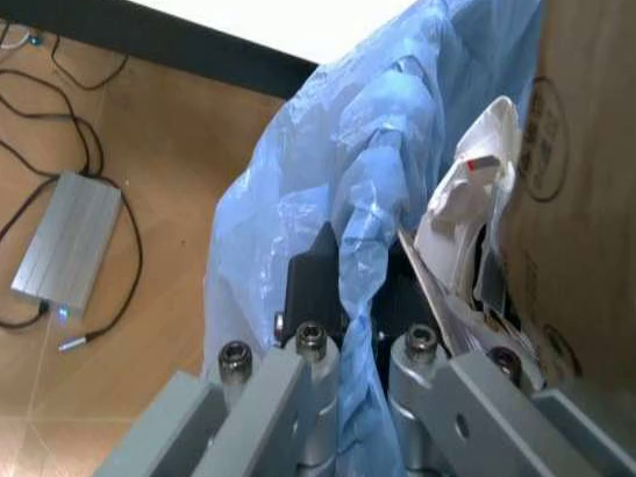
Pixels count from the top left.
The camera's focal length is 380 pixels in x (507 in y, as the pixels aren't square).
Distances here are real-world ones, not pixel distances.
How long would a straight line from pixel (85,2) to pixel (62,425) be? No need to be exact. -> 0.73 m
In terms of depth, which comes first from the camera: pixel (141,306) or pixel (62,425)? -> pixel (62,425)
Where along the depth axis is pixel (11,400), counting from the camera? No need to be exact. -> 0.70 m
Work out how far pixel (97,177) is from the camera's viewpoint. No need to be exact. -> 0.94 m
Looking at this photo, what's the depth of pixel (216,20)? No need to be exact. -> 0.24 m
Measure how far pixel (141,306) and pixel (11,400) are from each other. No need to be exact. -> 0.27 m
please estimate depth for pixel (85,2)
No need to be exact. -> 0.22 m
